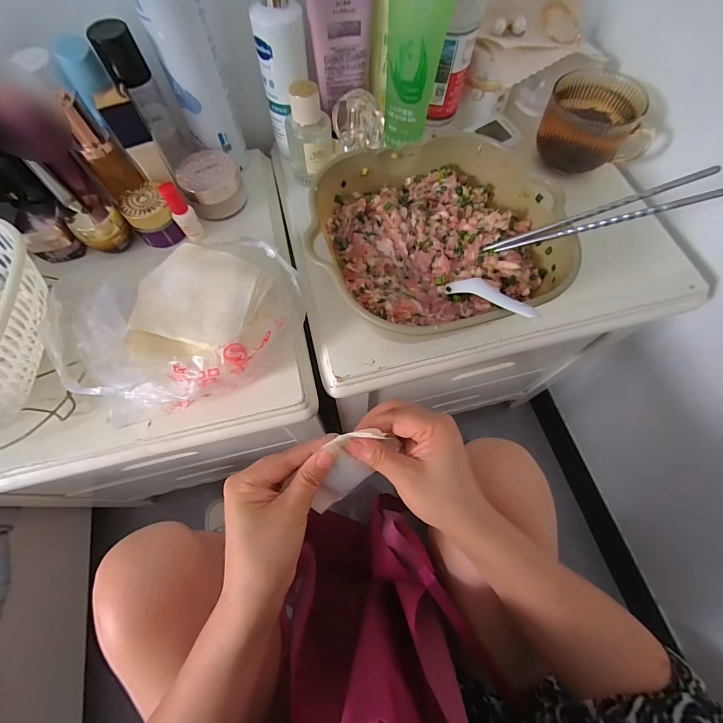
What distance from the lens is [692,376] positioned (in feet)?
1.53

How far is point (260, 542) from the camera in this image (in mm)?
231

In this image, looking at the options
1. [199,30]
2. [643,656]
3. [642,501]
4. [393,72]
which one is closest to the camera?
[643,656]

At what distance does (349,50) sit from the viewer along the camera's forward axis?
0.37 metres

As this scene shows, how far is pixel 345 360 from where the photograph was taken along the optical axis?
13.80 inches

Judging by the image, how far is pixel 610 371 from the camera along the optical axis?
2.013 feet

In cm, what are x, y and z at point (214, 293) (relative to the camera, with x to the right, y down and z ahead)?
(-13.4, -6.2, 31.4)

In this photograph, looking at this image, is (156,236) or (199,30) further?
(156,236)

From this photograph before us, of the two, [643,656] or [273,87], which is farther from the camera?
[273,87]

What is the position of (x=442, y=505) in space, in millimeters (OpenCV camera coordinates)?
(57, 102, 245)

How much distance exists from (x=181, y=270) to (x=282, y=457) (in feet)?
0.65

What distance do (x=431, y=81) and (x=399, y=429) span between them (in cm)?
37.7

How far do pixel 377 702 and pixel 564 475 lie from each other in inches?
26.99

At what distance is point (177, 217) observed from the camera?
38.0cm

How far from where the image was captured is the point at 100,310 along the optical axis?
1.019 feet

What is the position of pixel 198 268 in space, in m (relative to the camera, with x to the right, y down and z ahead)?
(-0.150, -0.086, 0.319)

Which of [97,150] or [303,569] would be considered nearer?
[97,150]

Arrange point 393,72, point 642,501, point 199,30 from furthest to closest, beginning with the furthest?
point 642,501
point 393,72
point 199,30

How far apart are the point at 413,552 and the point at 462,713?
12.6 centimetres

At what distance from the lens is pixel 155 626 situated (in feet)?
0.93

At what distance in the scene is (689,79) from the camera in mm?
409

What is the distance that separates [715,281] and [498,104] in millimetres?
347

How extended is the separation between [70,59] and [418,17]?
329 millimetres
